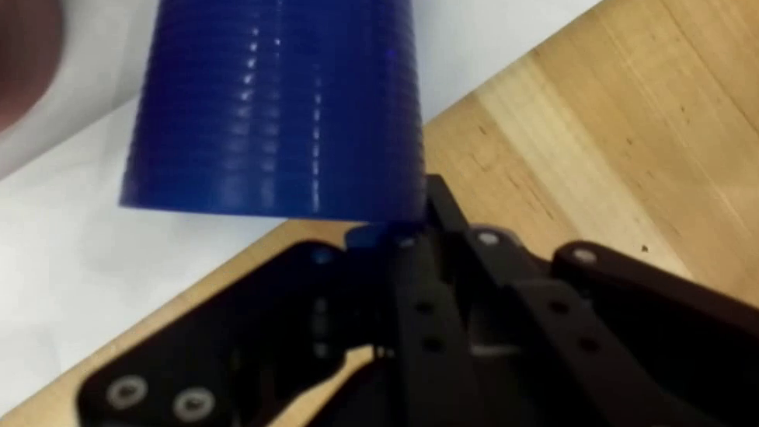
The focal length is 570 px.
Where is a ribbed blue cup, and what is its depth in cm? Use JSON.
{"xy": [276, 132], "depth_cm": 11.6}
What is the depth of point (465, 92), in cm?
21.7
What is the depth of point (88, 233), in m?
0.20
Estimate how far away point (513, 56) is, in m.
0.22
